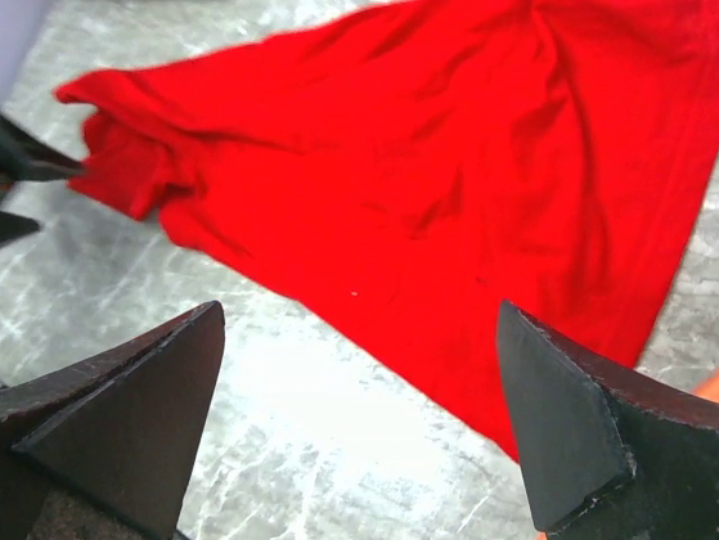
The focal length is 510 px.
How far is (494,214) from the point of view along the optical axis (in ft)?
1.145

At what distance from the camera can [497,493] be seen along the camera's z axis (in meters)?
0.329

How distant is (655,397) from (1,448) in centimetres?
9.2

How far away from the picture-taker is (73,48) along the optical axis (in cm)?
60.6

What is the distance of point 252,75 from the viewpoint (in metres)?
0.476

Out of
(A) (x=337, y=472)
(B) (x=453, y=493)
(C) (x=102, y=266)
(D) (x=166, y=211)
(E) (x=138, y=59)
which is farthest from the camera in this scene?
(E) (x=138, y=59)

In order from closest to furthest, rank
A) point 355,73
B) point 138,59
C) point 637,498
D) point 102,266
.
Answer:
point 637,498 < point 355,73 < point 102,266 < point 138,59

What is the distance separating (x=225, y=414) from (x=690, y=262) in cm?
36.0

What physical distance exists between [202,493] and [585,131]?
0.405 metres

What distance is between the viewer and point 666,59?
32.7 cm

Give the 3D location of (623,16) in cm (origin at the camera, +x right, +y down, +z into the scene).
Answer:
(17.8, -17.2, 32.7)

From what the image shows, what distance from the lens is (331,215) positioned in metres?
0.414

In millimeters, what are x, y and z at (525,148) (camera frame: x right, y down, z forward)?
(114, -84, 341)

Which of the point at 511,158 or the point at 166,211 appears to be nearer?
the point at 511,158

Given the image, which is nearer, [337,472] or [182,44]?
[337,472]

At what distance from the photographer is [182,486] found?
0.120 meters

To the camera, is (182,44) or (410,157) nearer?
(410,157)

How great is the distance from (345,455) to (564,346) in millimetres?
302

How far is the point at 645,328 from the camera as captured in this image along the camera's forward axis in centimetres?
31.0

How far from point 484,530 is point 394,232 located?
0.214 m

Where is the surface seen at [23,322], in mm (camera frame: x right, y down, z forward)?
(-356, 55, 545)

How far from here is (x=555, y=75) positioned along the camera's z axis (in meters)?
0.348

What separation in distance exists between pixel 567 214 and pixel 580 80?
0.102 metres
